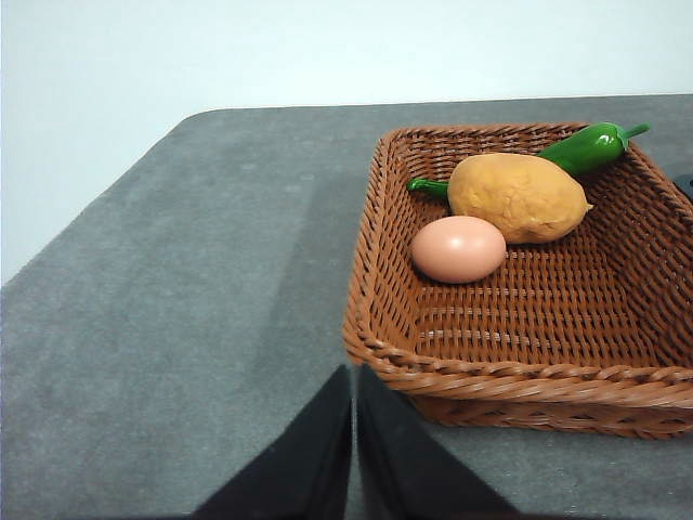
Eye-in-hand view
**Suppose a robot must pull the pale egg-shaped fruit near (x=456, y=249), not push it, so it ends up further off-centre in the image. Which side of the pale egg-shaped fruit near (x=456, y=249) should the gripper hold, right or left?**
right

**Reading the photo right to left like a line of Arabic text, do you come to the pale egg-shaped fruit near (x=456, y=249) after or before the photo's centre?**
before

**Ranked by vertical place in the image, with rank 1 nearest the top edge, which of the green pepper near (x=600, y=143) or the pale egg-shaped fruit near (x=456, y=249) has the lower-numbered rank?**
the green pepper

